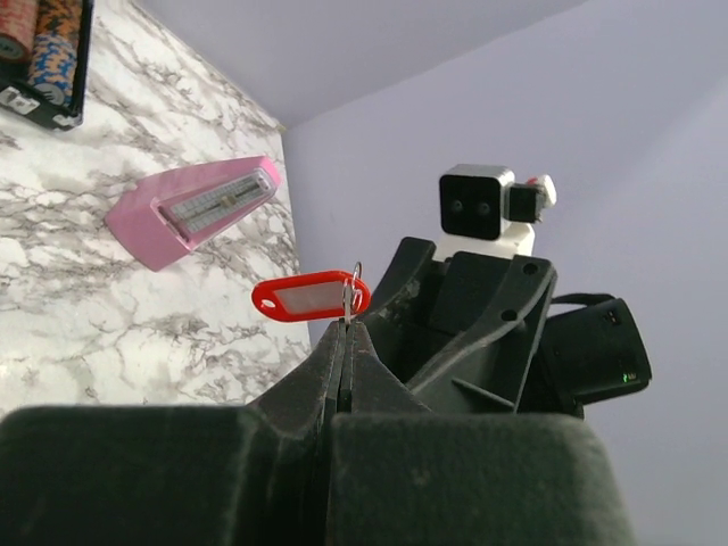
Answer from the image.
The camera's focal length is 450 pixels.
length (the pink metronome) ... 7.7 inches
the pink metronome grasp width ... 3.9 inches
the pink metronome depth (from camera) ... 20.8 inches
true distance the pink metronome seen at x=175, y=209 to the red tag seen at x=312, y=296 ... 16.7 inches
